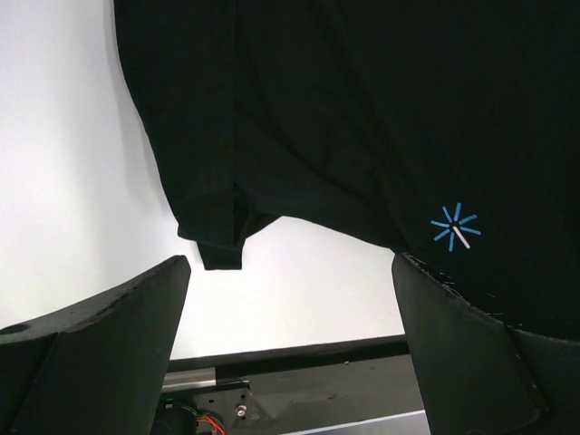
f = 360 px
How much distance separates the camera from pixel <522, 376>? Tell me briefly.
Maybe 6.4 cm.
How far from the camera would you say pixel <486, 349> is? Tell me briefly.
About 7.7 cm from the camera.
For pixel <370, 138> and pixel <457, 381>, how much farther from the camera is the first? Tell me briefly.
25.7 cm farther.
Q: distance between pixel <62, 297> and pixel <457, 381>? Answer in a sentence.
It comes to 38.9 cm.
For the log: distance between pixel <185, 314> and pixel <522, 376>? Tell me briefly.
Best guess: 38.3 cm.
